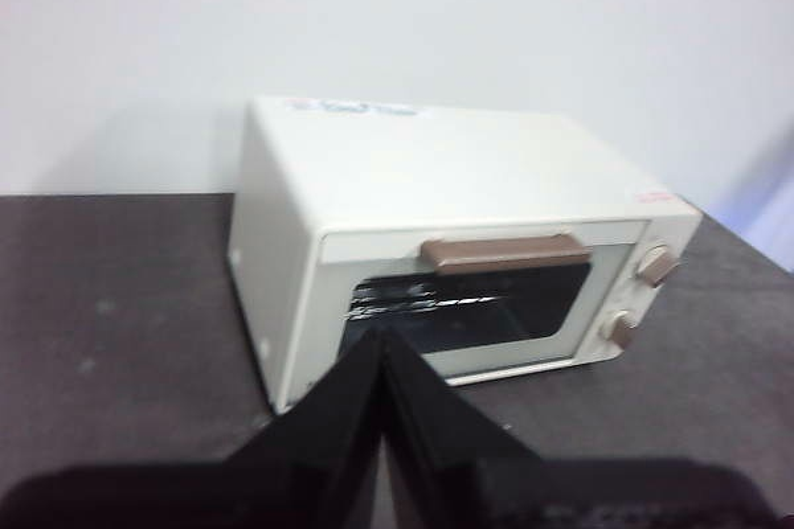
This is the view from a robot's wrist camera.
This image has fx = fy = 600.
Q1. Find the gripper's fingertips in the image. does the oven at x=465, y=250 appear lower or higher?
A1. Higher

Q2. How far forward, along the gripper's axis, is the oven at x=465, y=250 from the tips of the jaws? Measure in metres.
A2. 0.277 m

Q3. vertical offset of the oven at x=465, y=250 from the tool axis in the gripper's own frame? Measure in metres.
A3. Down 0.090 m

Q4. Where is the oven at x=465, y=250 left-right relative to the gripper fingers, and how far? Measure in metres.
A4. Right 0.057 m

